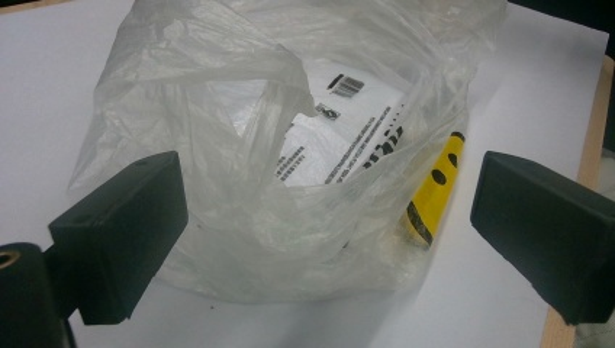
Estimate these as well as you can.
<question>Distance from camera: which is greater, the point at (x=576, y=68) or the bag seen at (x=290, y=145)?</question>
<answer>point at (x=576, y=68)</answer>
<question>Depth of the point at (x=293, y=158) from the viewer, in millimeters? Leave out the unit.</question>
<answer>232</answer>
<question>Range to the point at (x=193, y=260), in millimeters? Leave out the unit.</question>
<answer>163</answer>
<question>Let me know the depth of the point at (x=553, y=315). Answer in millimeters. Leave out the unit.</question>
<answer>180</answer>
<question>Tell me which of the point at (x=444, y=99) and the point at (x=593, y=313) is more distant from the lens.</question>
<answer>point at (x=444, y=99)</answer>
